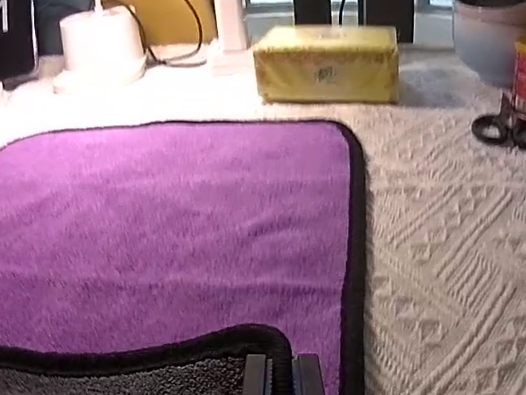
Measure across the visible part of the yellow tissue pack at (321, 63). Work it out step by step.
Real size ≈ 11.9 cm
Edges: (254, 63), (397, 64)
Size in the image = √((397 − 254)² + (64 − 63)²) = 143 px
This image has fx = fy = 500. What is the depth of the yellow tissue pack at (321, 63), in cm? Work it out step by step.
Depth = focal length × real size ÷ size in the image = 500 × 11.9 ÷ 143 = 41.6 cm
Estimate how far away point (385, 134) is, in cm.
35.6
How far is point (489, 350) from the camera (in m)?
0.19
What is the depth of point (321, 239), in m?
0.25
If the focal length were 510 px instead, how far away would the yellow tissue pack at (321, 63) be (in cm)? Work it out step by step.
Depth = focal length × real size ÷ size in the image = 510 × 11.9 ÷ 143 = 42.4 cm
